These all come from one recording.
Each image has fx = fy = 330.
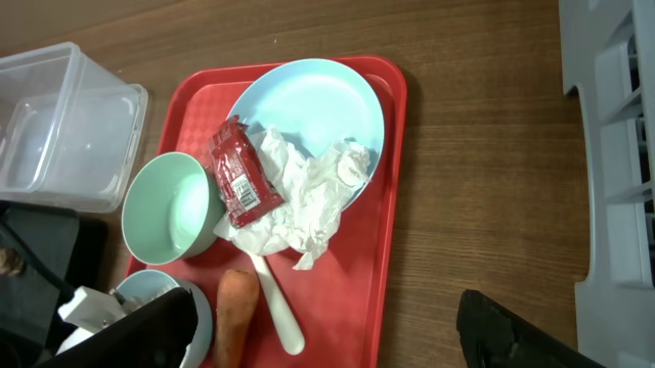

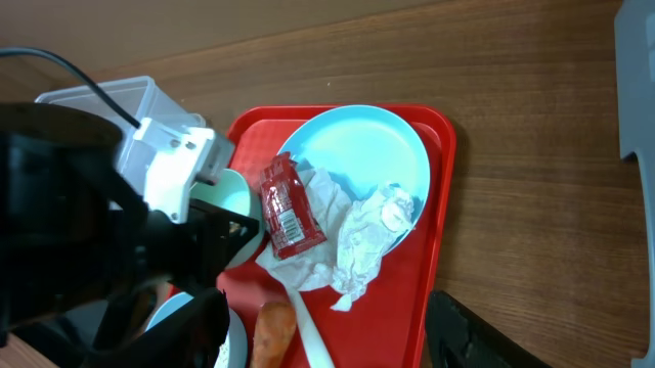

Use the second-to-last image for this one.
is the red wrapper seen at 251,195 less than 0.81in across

No

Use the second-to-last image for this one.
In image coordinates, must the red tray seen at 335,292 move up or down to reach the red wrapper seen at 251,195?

Up

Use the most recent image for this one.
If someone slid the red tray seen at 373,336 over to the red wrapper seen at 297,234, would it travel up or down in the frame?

Up

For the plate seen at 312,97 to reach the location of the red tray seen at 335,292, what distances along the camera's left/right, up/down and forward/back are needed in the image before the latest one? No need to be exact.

1in to the right, then 8in down, then 2in back

